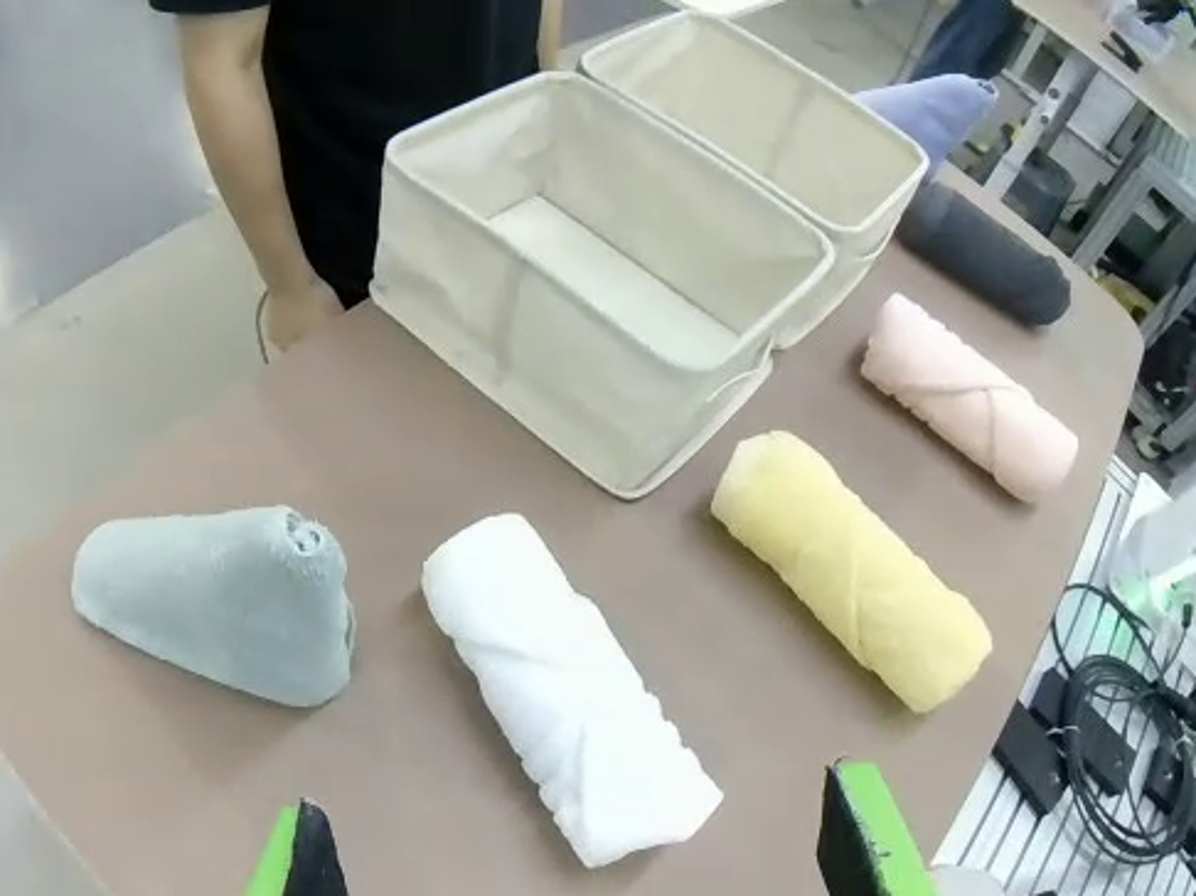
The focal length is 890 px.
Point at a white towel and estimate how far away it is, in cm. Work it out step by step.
Pixel: (611, 764)
Edge pixels: (455, 535), (661, 842)
Size in pixels = √((661 − 455)² + (842 − 535)²) = 370 px
Real size ≈ 20.9 cm
Distance = focal length × real size ÷ size in pixels = 890 × 20.9 ÷ 370 = 50.3 cm
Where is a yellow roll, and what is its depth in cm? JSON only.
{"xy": [906, 626], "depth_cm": 54.4}
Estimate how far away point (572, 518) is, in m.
0.622
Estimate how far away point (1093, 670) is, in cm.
80.0
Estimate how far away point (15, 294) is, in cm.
174.2
